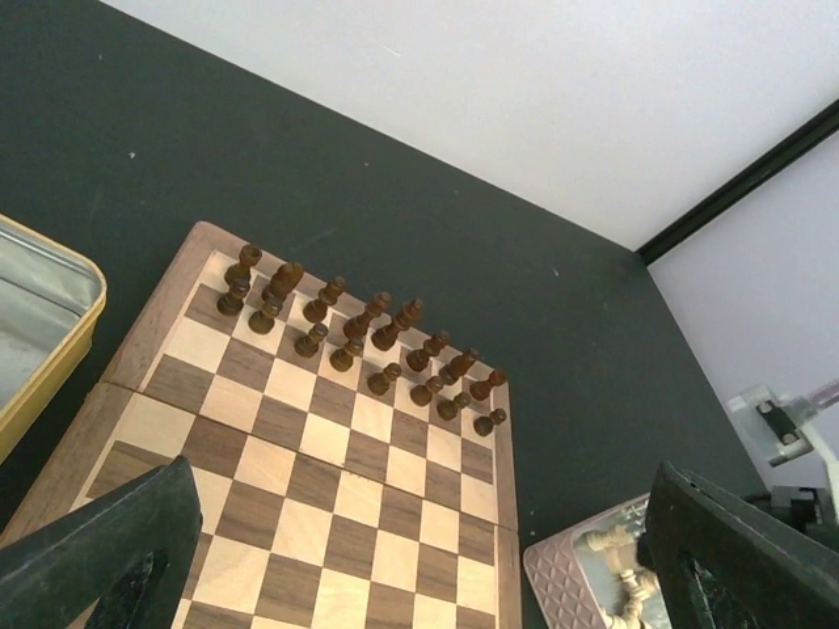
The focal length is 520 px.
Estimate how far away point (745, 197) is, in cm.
86.7
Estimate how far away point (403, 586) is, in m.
0.30
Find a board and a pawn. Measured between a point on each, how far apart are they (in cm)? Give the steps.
Board: at (357, 510), depth ~ 30.8 cm
Pawn: at (307, 346), depth ~ 34.4 cm
Offset across the image ~ 10.4 cm
Depth offset = 34.4 - 30.8 = 3.6 cm
Straight-line distance = sqrt(offset across the image**2 + depth offset**2) = sqrt(10.4**2 + 3.6**2) = 11.0 cm
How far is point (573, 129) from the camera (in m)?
0.72
